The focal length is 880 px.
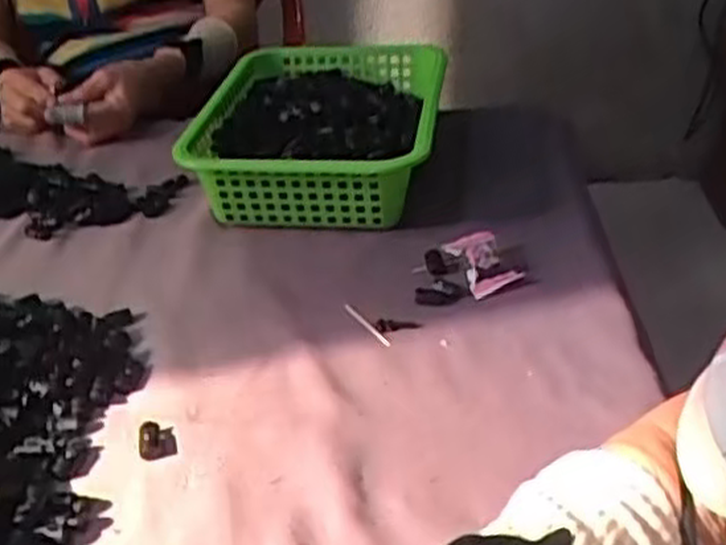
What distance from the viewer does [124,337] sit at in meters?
0.65

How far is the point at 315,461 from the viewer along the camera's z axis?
52.9 centimetres

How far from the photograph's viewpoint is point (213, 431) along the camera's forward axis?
55.9 centimetres

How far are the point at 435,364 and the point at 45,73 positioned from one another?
0.61 metres

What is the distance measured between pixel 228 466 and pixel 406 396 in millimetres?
128

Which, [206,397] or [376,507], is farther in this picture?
[206,397]

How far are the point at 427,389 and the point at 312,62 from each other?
496 mm

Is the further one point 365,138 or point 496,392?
point 365,138

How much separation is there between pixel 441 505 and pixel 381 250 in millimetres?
278

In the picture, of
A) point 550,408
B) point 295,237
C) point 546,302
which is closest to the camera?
point 550,408

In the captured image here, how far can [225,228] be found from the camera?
0.77 meters

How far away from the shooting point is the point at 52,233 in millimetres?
788

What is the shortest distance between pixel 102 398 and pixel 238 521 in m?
0.15

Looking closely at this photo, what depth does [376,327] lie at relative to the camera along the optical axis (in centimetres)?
64.8

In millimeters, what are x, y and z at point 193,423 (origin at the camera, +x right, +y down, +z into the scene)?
(-110, 98, 564)

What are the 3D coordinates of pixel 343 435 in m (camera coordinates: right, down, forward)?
(-0.012, 0.102, 0.545)

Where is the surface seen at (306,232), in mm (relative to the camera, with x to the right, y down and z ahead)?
(-50, -36, 772)

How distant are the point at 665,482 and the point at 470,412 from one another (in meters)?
0.26

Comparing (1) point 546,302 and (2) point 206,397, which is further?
(1) point 546,302

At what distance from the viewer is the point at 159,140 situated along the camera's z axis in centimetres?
99.8

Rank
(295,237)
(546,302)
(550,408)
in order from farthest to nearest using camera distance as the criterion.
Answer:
(295,237), (546,302), (550,408)

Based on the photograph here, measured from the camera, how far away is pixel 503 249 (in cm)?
72.3

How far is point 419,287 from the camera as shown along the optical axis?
2.227 ft
